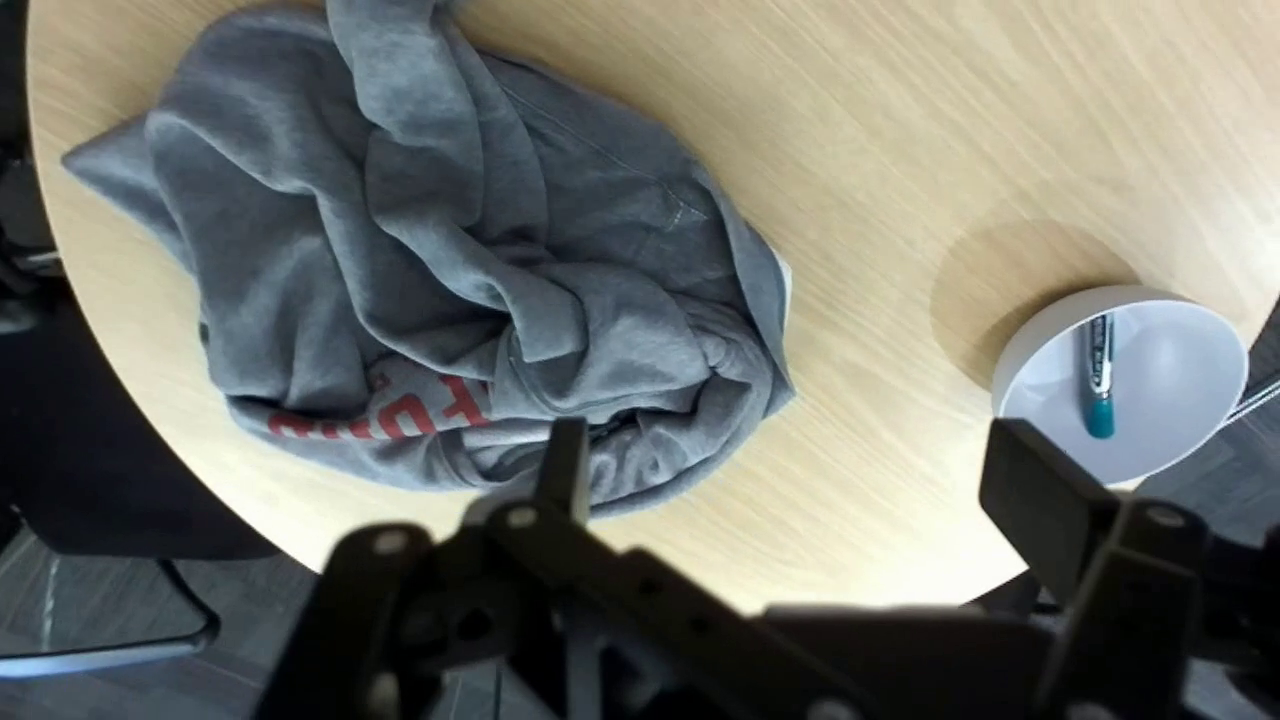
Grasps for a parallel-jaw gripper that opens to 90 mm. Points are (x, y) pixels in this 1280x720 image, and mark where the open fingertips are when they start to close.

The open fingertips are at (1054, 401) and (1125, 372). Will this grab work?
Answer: Yes

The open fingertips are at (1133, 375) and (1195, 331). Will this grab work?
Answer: No

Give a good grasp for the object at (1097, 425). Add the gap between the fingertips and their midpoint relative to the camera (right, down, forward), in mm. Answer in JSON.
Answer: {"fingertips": [[1063, 370], [1121, 331]], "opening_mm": 50, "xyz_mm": [350, -9, 576]}

